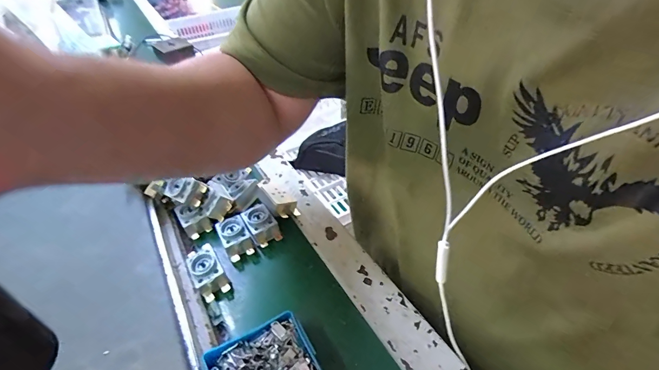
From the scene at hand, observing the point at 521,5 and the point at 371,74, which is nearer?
the point at 521,5

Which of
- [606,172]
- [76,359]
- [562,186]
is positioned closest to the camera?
[606,172]

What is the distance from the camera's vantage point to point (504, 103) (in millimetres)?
192

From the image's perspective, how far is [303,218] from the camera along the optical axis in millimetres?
358

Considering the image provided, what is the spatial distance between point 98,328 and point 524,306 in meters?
0.305

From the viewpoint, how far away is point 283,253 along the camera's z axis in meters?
0.332

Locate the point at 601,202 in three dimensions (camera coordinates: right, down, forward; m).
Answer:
(0.130, 0.008, 0.165)

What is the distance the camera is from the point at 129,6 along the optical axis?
1433 millimetres

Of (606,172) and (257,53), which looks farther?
(257,53)

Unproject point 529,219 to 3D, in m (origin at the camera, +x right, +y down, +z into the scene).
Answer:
(0.122, 0.021, 0.210)

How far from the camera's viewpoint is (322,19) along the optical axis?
24.7cm

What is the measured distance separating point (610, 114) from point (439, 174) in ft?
0.384

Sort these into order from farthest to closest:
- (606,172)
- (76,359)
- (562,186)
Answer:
(76,359) > (562,186) > (606,172)

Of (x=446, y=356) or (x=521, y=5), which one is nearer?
(x=521, y=5)

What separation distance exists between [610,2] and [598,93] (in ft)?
0.120

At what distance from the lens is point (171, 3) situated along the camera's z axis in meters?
1.779

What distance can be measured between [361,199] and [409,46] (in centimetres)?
17.1

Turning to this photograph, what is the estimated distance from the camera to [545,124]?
18.0cm

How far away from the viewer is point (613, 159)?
15.2 cm

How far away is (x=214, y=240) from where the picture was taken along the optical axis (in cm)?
34.6

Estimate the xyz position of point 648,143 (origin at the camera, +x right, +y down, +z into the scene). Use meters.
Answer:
(0.129, -0.017, 0.140)

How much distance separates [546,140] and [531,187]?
1.11 inches

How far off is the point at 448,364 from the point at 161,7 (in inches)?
78.09
